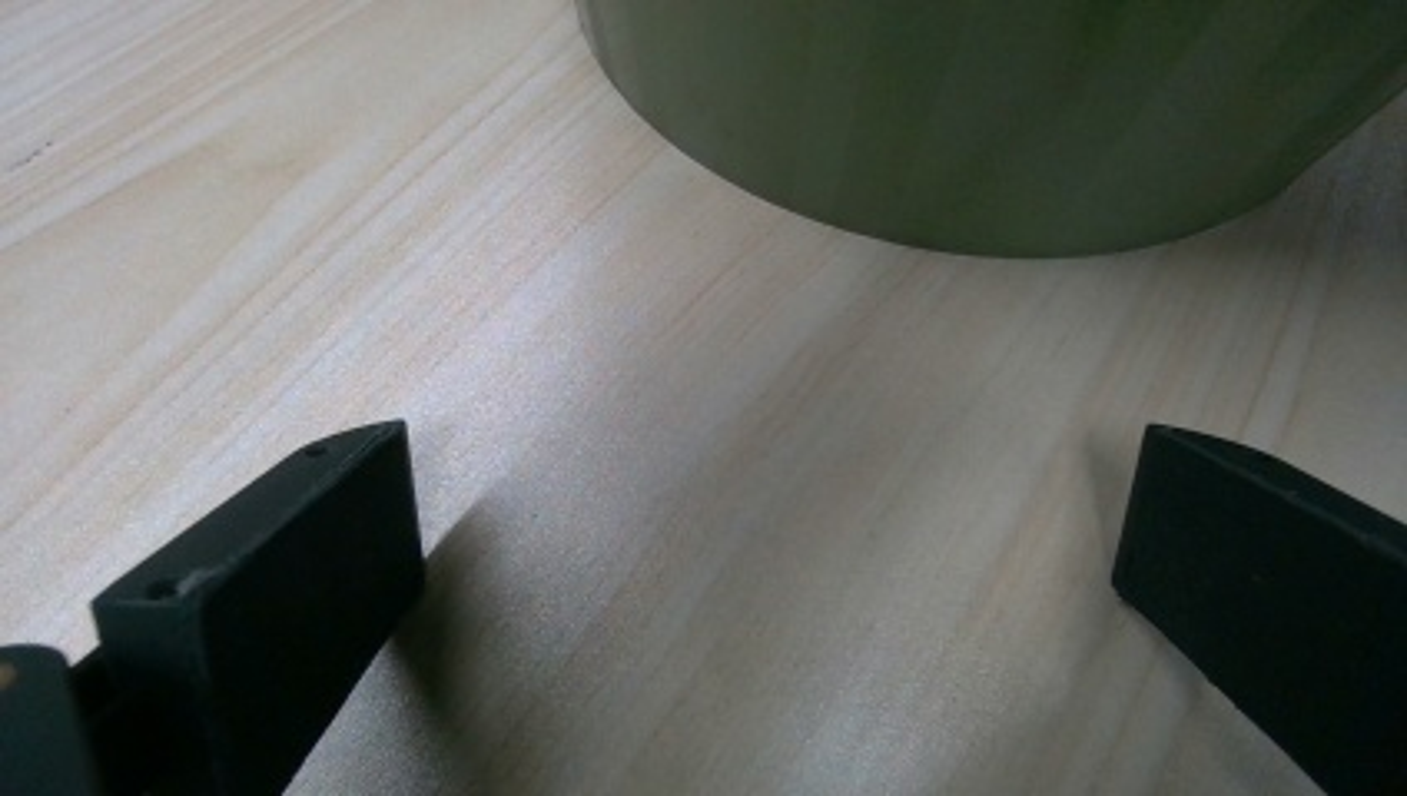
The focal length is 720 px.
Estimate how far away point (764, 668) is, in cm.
9.2
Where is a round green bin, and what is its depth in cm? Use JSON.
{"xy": [997, 114], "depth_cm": 9.3}
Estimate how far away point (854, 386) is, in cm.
11.0
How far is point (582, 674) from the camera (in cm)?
9.2
